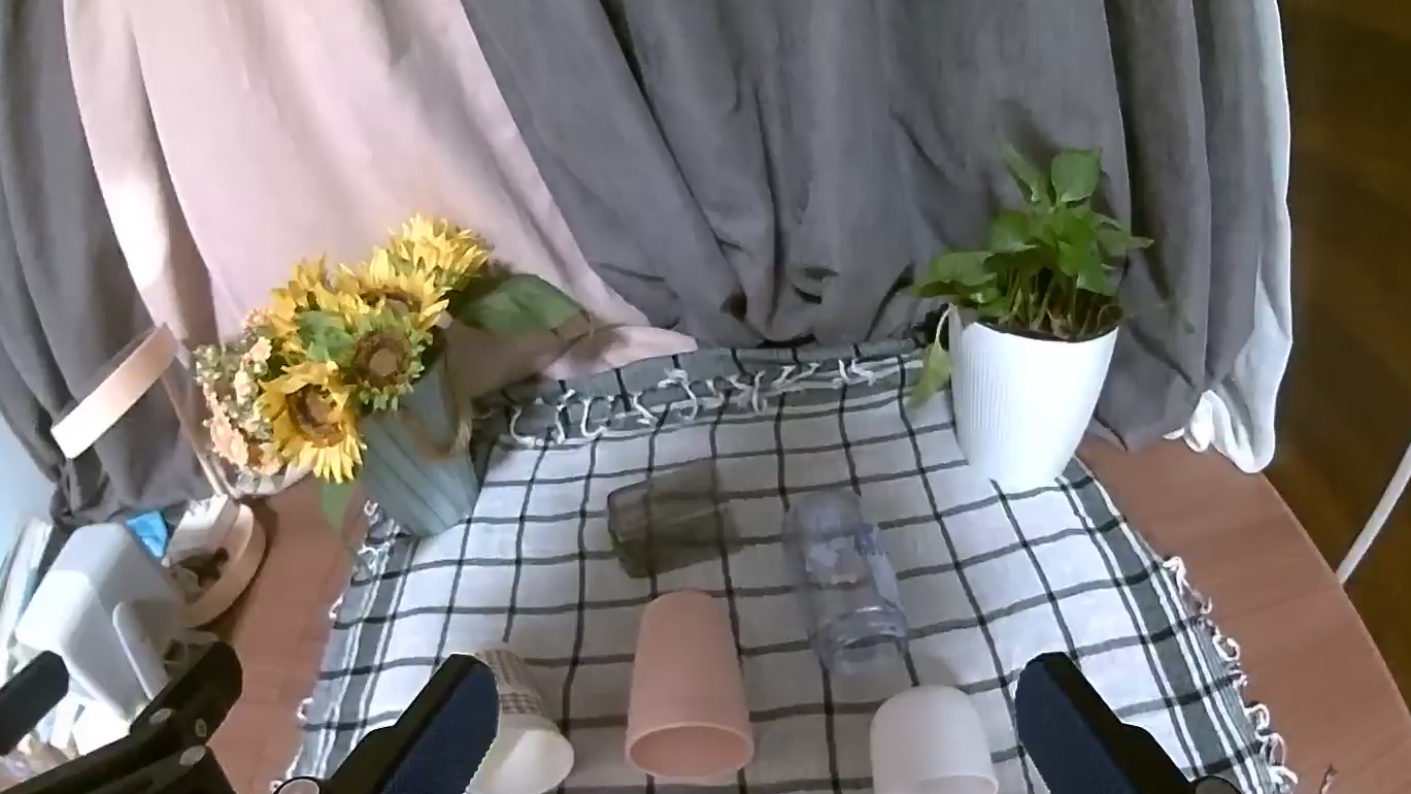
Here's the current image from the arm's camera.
If the photo were rotated 90 degrees clockwise, which would be further right: the pink cup located at column 685, row 720 or the white potted plant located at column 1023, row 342?
Answer:
the white potted plant
After an up-down flip of the picture, where would the white cup located at column 932, row 761 sit relative to the pink cup located at column 685, row 720: right or left?
Answer:
right
In standard image pixel coordinates, would the check x(the white potted plant) < x(the pink cup located at column 685, row 720) pass?
Answer:
no
